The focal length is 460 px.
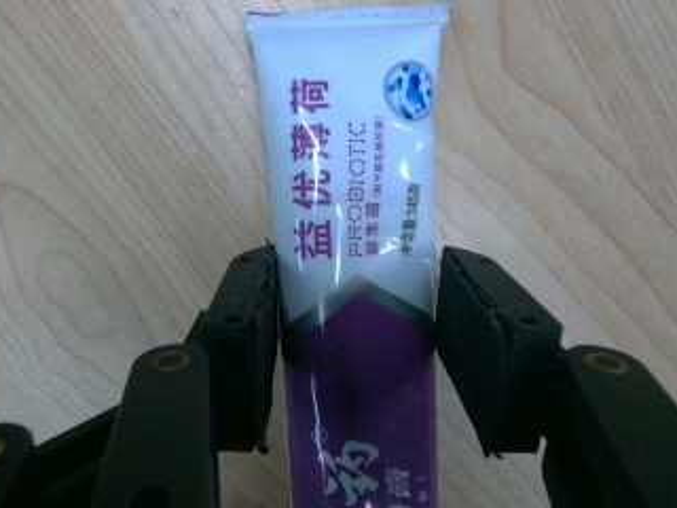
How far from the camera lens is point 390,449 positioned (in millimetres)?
96

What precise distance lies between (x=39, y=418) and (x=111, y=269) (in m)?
0.041

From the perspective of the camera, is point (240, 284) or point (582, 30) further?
point (582, 30)

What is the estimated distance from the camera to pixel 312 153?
9.5cm

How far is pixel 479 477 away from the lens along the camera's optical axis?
0.391ft

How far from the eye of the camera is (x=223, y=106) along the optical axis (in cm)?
11.0

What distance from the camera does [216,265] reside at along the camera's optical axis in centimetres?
11.1

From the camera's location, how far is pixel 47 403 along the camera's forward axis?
11.0 centimetres

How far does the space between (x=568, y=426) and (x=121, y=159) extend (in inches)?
4.16

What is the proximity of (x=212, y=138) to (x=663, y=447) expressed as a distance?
0.332ft

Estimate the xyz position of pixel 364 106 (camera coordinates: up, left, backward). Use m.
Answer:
(0.031, -0.005, -0.097)

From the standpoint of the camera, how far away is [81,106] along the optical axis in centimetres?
10.7

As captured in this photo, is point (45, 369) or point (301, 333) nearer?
point (301, 333)

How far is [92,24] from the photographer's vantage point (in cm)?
10.7

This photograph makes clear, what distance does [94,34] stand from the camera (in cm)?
10.7

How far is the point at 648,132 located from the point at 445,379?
8.0cm

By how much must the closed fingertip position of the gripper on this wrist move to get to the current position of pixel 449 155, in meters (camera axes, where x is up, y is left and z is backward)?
(0.031, -0.023, -0.002)

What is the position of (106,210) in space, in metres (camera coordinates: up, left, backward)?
(0.011, 0.056, -0.109)

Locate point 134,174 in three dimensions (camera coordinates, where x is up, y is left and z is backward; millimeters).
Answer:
(19, 49, -109)

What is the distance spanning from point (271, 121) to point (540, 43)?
0.070 metres

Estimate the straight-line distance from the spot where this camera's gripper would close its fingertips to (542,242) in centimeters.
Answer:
4.8

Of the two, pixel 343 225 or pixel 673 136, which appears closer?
pixel 343 225

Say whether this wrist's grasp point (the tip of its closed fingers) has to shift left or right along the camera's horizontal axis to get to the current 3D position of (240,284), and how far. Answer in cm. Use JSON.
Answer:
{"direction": "left", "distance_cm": 2.1}

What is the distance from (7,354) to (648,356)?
0.529 ft

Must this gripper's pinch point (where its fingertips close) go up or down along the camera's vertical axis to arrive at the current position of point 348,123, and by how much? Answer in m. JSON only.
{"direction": "up", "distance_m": 0.034}
